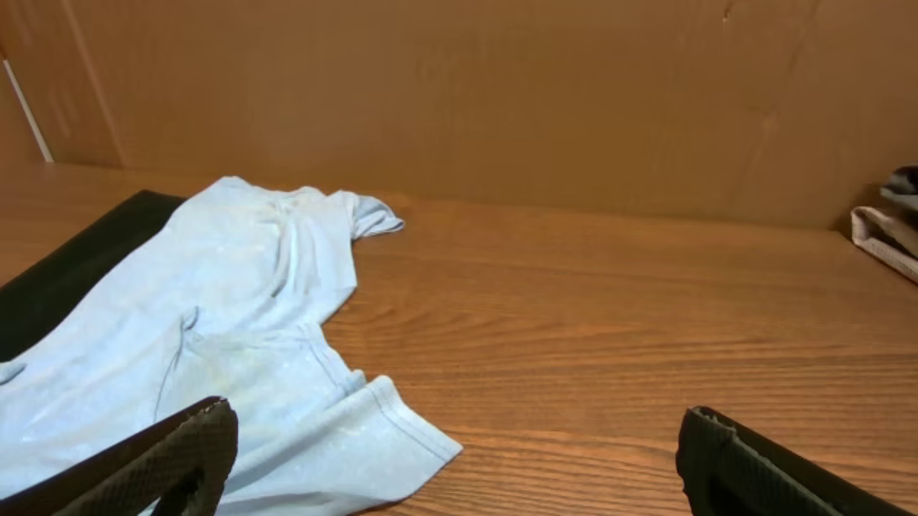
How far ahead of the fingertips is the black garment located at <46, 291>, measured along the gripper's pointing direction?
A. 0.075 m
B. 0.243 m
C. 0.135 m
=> B. 0.243 m
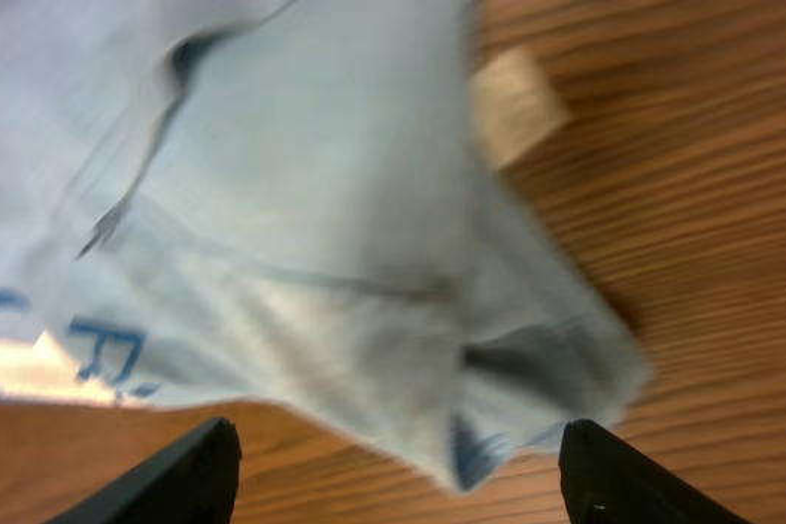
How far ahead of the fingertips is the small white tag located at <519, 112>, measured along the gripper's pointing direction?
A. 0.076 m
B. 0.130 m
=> A. 0.076 m
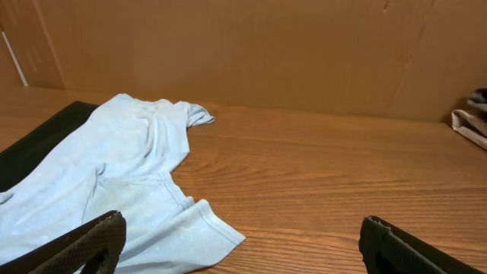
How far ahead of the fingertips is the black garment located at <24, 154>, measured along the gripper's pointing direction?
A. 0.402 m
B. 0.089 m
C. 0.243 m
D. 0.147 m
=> C. 0.243 m
